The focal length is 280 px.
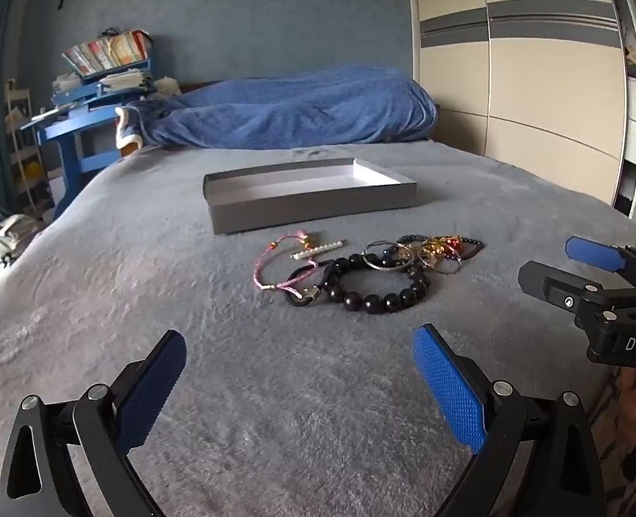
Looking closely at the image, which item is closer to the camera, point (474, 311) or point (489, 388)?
point (489, 388)

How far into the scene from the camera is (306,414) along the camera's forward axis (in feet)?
0.414

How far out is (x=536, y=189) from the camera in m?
0.544

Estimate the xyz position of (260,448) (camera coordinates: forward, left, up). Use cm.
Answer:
(10.8, 2.5, -8.8)

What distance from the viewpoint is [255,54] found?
149.6 cm

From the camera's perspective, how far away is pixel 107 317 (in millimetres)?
181

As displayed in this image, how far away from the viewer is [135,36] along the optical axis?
1040 millimetres

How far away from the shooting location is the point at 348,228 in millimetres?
331

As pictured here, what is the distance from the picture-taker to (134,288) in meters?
0.219

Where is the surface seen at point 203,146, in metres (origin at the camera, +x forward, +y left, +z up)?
(0.992, 0.449, 0.445)

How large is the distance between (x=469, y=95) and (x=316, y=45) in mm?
1089

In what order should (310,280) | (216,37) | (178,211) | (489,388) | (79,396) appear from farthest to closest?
(216,37), (178,211), (310,280), (79,396), (489,388)

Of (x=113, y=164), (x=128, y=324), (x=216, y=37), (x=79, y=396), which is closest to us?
(x=79, y=396)

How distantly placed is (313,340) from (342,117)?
111.6cm

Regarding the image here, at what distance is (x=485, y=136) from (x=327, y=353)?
5.862 ft

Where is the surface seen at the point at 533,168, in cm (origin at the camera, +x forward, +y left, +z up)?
(110.8, -113.6, 45.6)

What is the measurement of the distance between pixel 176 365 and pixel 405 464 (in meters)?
0.108

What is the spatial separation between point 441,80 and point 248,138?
1.541m

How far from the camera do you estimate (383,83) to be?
107.4 centimetres

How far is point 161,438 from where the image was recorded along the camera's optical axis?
0.104 meters

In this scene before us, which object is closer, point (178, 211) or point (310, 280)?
point (310, 280)

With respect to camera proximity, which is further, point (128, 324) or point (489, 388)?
point (128, 324)

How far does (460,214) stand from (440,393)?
36.2 centimetres
